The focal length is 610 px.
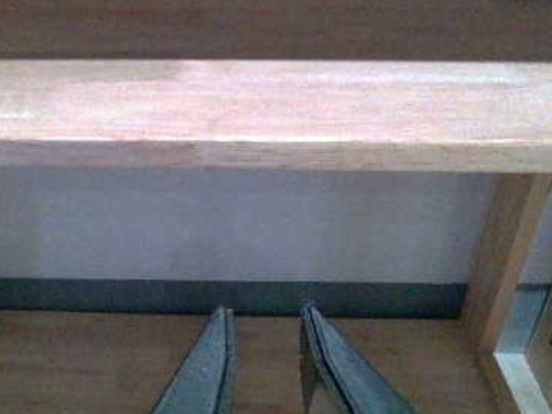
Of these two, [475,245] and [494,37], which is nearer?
[494,37]

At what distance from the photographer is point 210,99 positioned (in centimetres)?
32.9

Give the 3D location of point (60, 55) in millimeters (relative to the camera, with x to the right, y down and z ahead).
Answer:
(-143, -101, 387)

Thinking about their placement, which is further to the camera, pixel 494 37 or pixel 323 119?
pixel 494 37

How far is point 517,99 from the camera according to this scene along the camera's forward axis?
1.125 feet

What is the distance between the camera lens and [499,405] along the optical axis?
687 millimetres

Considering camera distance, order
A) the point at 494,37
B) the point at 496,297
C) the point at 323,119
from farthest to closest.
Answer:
1. the point at 496,297
2. the point at 494,37
3. the point at 323,119

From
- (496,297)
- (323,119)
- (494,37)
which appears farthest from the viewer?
(496,297)

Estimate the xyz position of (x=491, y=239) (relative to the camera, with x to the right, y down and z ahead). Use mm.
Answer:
(240, 36, 708)

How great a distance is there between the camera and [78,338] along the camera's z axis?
2.370 feet

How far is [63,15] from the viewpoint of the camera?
0.454 metres

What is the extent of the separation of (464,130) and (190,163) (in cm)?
13.5

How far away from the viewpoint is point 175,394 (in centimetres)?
7.5

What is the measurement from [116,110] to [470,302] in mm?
578

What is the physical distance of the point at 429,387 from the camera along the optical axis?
0.699 m

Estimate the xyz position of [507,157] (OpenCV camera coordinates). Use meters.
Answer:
(0.110, -0.024, 0.301)

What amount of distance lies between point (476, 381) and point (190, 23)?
51.5 centimetres

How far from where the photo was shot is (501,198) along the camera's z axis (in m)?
0.680

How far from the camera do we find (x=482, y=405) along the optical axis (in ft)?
2.249

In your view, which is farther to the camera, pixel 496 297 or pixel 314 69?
pixel 496 297

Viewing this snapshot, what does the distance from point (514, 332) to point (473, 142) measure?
0.540 m

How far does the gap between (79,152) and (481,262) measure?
56.5 cm

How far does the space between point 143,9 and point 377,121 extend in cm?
24.9
